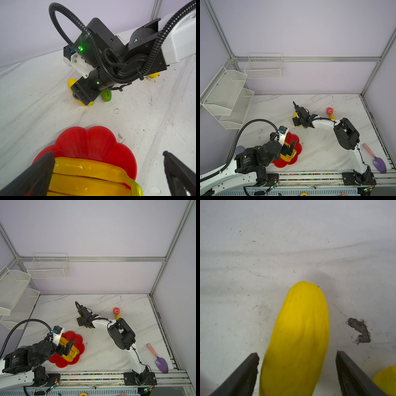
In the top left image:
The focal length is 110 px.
how far forward along the gripper's pointing direction is the red flower-shaped fruit bowl at (91, 142) relative to the finger tips
(in mm) Just the number.
165

Say whether the green-yellow mango at (106, 94) is less than 100 mm from the pincer tips. Return a boolean.
false

I need to line up with the red flower-shaped fruit bowl at (91, 142). How far sideways in mm?
left: 50

